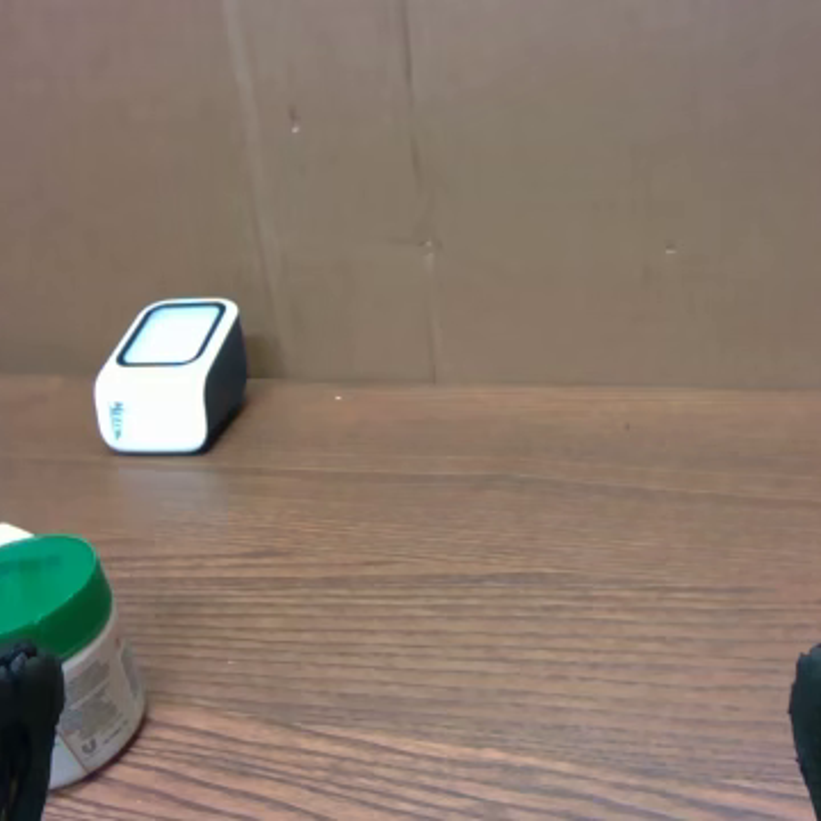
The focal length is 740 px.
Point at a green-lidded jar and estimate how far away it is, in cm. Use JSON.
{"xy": [28, 594], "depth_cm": 28.5}
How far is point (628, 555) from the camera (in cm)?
41.4
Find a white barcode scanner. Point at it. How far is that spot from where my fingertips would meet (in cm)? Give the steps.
Where the fingertips would meet: at (438, 678), depth ≈ 9.5 cm
White barcode scanner: at (169, 379), depth ≈ 54.9 cm
Forward = object depth − fingertip depth = 54.9 − 9.5 = 45.4 cm
Right of the fingertips ≈ -20.1 cm
Down from the fingertips ≈ -5.5 cm
Distance = √(forward² + right² + down²) = √(45.4² + (-20.1)² + (-5.5)²) = 50.0 cm
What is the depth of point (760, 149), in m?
0.521
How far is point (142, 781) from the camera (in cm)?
30.3
